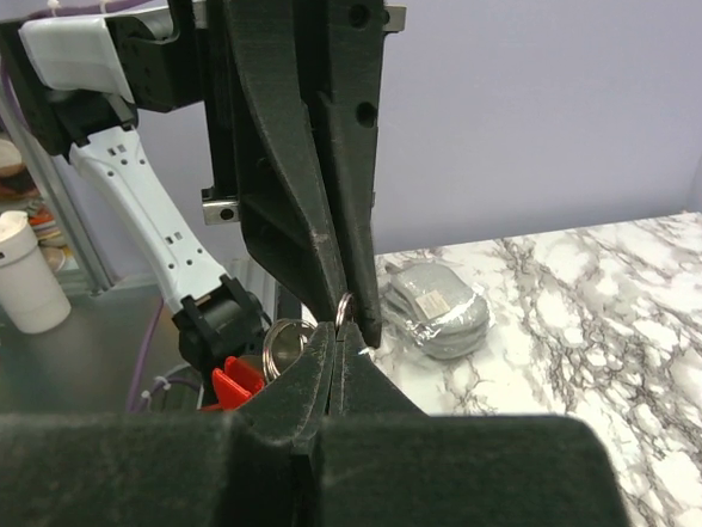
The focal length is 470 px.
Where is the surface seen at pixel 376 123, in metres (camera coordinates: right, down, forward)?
(0.009, -0.051, 0.171)

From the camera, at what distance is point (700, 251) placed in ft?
2.355

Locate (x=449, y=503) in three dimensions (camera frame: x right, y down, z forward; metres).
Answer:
(0.006, 0.015, 0.029)

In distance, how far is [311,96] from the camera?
0.167 meters

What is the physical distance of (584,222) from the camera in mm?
851

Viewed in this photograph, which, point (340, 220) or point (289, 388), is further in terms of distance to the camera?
point (340, 220)

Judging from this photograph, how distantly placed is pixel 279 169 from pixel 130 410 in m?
0.516

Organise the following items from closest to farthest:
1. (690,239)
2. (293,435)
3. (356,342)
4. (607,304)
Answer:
(293,435) → (356,342) → (607,304) → (690,239)

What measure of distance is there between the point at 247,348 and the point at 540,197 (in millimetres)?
572

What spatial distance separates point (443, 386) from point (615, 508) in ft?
1.793

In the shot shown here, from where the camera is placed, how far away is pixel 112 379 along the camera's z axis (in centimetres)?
61.1

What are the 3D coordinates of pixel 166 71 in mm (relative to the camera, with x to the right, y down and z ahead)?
(-104, -109, 267)

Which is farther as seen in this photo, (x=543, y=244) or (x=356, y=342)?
(x=543, y=244)

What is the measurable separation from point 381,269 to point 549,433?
0.736 metres

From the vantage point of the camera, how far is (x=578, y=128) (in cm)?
75.1

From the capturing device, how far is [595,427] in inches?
19.08

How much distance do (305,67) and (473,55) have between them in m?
0.593

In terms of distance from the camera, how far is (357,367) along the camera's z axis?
10.3 centimetres

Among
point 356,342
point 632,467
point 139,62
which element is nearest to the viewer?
point 356,342

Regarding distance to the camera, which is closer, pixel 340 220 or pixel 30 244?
pixel 340 220

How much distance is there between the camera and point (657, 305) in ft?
2.060

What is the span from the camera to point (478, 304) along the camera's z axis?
58.0cm

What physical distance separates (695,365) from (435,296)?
313 mm
